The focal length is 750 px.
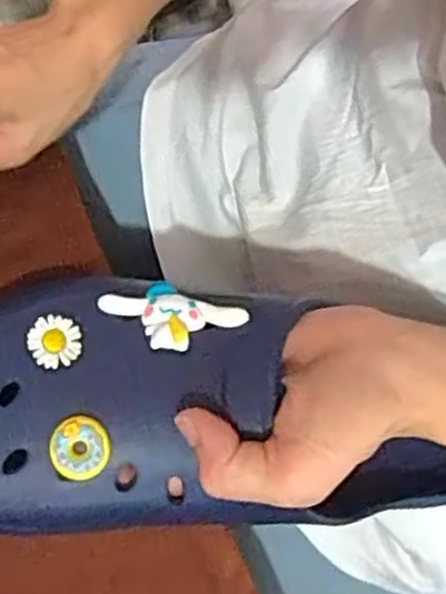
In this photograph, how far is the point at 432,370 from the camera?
311mm

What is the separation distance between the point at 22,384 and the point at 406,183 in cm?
23.8

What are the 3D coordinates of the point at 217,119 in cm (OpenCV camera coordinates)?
(-0.4, -11.8, 49.2)

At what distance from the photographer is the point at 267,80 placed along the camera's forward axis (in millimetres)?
482

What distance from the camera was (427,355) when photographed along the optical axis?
31.5 cm

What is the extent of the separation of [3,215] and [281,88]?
0.192 meters

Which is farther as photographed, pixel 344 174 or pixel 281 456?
pixel 344 174

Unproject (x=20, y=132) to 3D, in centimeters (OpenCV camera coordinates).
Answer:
(-9.8, -8.0, 35.0)

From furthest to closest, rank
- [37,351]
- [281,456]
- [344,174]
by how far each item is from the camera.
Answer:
[344,174]
[37,351]
[281,456]

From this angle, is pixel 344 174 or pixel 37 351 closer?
pixel 37 351

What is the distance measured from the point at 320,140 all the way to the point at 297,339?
176 mm

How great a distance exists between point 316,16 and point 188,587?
35.5 cm

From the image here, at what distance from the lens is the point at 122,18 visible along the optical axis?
1.187ft

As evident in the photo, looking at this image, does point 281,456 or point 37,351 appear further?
point 37,351

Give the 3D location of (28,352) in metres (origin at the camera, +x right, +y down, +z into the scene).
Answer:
(-0.083, 0.023, 0.318)

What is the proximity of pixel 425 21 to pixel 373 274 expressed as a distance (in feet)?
0.481

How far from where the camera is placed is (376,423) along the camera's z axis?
292mm

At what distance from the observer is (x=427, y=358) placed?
0.314m

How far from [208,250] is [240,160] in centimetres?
6.2

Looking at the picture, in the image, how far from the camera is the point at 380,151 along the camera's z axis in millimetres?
437

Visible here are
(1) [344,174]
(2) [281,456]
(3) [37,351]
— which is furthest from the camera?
(1) [344,174]

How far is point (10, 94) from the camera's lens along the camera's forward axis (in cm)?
33.2

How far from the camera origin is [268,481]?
0.284m
